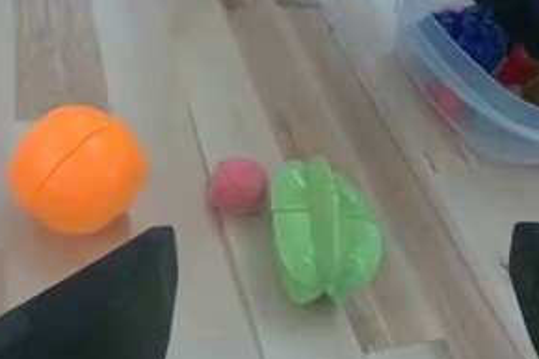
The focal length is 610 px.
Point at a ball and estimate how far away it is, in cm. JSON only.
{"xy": [77, 166], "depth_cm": 23.0}
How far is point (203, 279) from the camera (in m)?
0.262
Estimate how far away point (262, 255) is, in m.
0.279
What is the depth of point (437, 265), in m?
0.305
